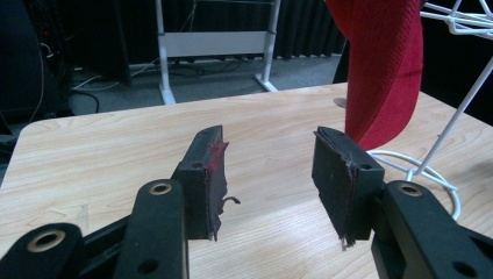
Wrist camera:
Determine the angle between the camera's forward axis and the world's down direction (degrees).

54

